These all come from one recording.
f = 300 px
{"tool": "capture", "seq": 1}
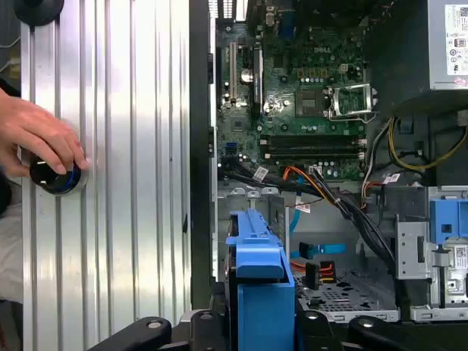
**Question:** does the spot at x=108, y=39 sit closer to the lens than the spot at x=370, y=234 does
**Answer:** no

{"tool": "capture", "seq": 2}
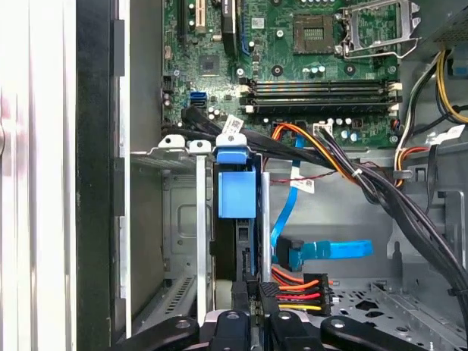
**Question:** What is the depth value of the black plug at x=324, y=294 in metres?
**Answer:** 0.176

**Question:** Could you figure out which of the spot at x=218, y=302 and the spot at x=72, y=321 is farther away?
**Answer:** spot at x=72, y=321

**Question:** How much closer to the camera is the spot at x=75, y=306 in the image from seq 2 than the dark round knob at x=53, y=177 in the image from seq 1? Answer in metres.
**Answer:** 0.273

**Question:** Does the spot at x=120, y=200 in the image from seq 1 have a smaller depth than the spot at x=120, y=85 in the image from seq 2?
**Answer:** no

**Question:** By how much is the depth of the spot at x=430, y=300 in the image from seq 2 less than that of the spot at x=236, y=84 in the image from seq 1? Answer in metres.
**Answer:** 0.188

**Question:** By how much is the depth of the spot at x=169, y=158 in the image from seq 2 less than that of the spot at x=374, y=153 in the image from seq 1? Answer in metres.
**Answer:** 0.256

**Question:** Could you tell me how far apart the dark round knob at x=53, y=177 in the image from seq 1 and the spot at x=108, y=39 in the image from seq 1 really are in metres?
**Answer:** 0.235

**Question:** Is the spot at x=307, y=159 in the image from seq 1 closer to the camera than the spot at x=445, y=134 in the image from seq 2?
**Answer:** no

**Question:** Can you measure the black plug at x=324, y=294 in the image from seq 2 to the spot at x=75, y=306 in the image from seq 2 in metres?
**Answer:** 0.138

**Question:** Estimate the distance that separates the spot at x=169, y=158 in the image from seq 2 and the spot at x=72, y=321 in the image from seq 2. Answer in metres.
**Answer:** 0.260

